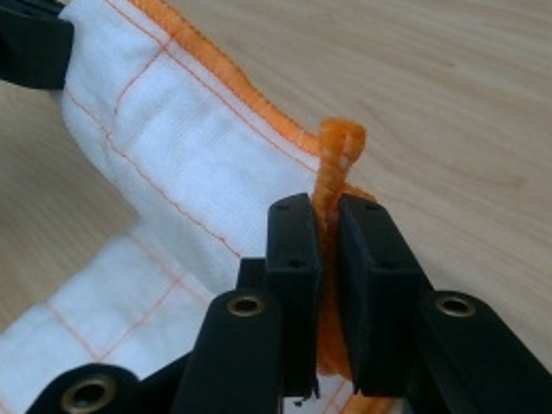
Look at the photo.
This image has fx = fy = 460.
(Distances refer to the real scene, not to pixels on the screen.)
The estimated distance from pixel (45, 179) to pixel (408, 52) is 232 mm.
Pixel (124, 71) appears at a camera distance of 137 mm.
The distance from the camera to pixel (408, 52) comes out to 290 mm.
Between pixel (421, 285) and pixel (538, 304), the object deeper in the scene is pixel (538, 304).
